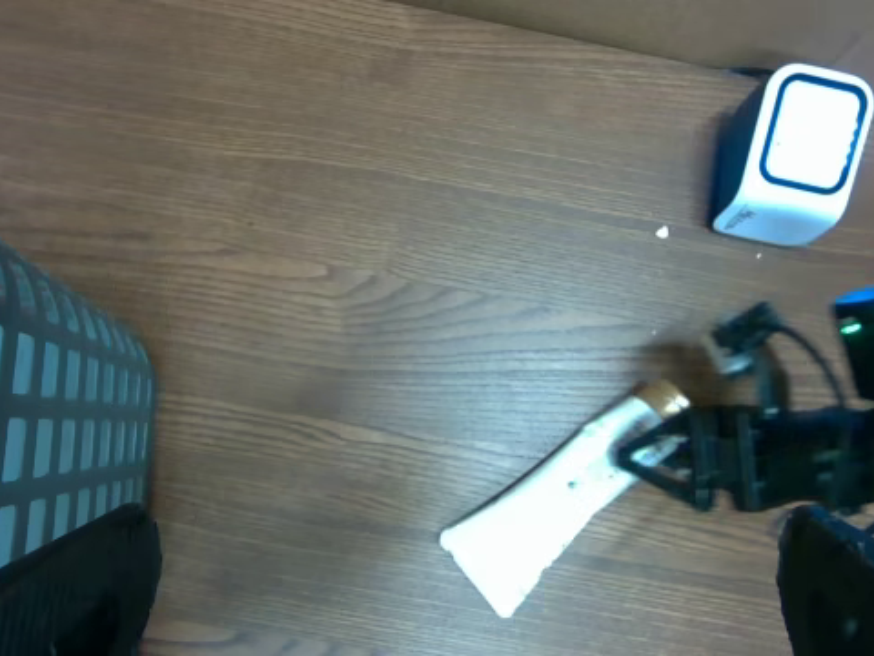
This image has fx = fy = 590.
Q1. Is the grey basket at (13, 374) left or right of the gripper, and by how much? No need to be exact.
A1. Left: 7 inches

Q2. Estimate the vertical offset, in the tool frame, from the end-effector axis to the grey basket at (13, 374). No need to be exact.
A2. Down: 2 inches

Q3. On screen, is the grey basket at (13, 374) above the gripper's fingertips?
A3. Yes

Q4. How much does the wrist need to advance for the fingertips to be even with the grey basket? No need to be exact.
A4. 5 inches

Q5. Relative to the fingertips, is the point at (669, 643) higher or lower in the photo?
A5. Lower

